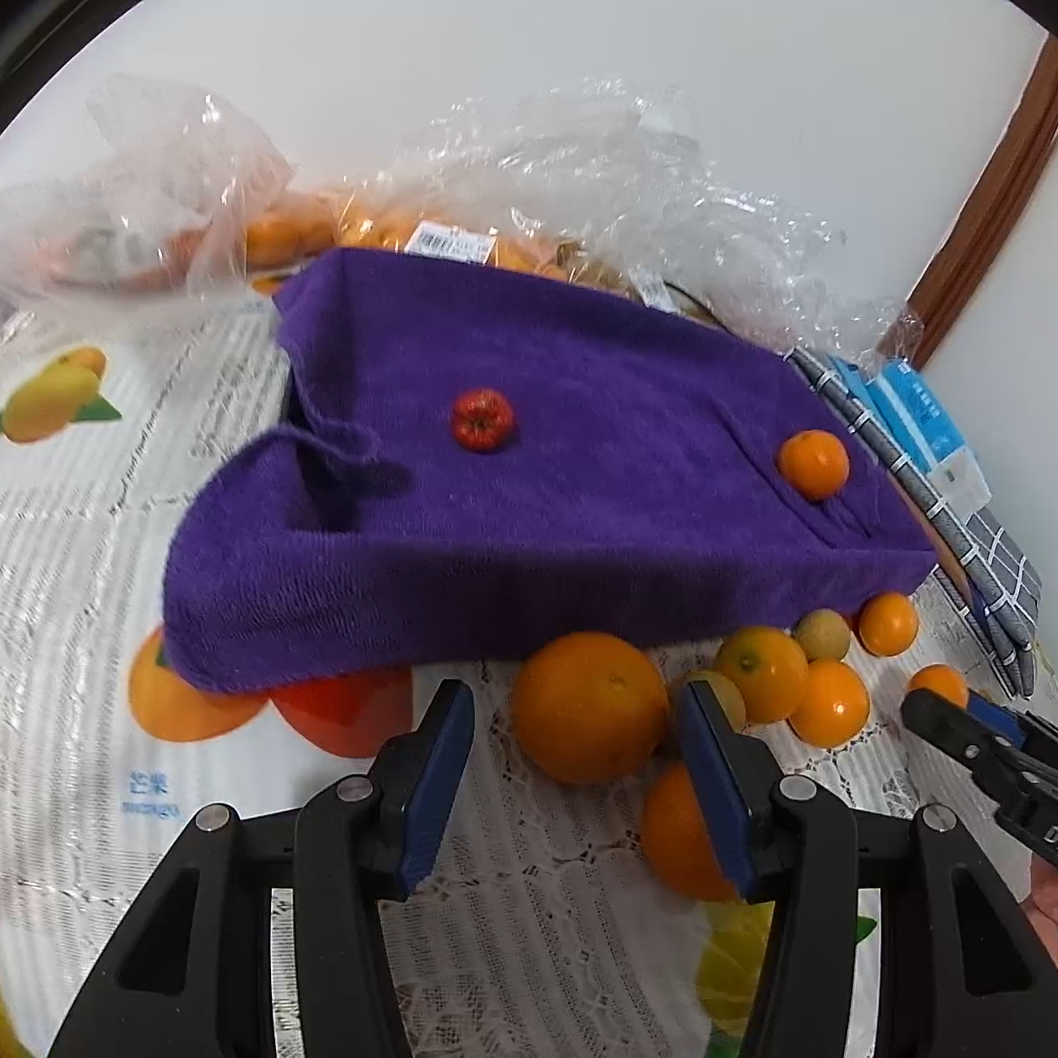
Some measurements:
Q1. Can the hand, opened 1.9 inches, get around the small red fruit @ (482, 413)? Yes or no?
A1. Yes

Q2. From where this photo was taken, how far away is the small red fruit @ (482, 413)? Round it.
A2. Roughly 7 inches

Q3. What depth does the camera see the purple towel at? Round it.
A3. Roughly 4 inches

